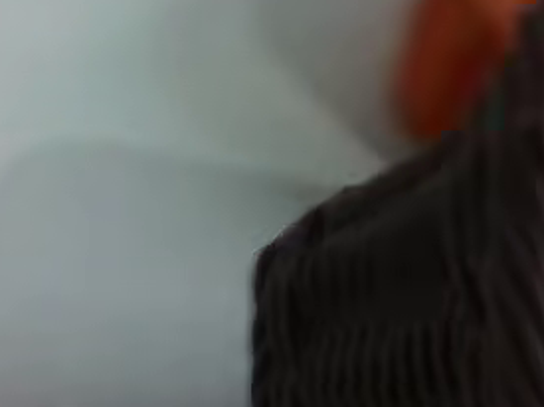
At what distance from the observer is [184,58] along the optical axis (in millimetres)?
426

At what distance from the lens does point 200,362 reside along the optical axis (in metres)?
0.383

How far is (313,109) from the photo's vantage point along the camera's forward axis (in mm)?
444

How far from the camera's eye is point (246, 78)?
43.6 centimetres

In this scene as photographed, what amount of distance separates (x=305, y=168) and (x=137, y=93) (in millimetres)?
66

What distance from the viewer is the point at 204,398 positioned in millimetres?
378

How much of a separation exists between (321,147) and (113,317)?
10.7cm

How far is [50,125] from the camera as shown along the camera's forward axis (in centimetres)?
39.3

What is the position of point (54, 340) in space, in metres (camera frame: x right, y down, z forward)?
(-0.065, 0.041, 0.365)

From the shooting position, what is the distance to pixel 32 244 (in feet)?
1.227

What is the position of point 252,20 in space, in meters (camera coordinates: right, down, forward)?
(-0.007, -0.068, 0.446)

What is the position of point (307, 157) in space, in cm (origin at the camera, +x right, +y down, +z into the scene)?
(1.3, -1.7, 43.4)

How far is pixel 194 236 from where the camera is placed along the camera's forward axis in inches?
15.76

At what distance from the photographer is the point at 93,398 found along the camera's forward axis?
1.189ft
